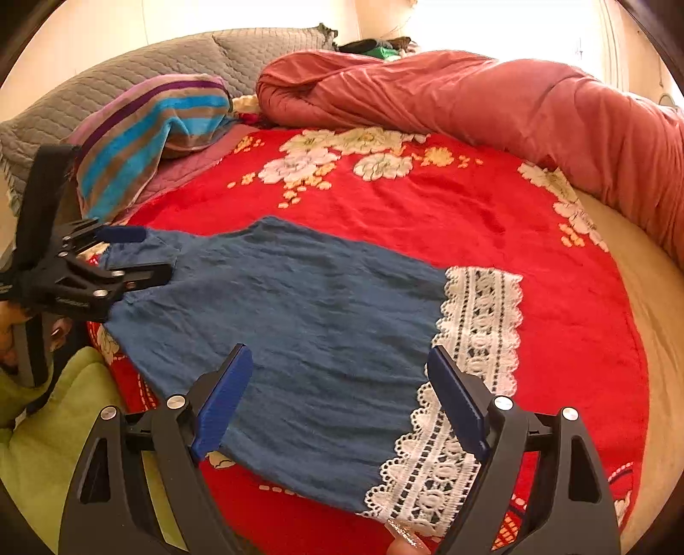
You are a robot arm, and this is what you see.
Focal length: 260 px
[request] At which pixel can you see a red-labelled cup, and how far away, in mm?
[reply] not in this picture
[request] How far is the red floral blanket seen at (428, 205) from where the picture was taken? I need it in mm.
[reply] 332
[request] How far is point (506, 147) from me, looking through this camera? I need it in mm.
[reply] 420
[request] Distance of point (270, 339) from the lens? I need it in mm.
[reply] 196
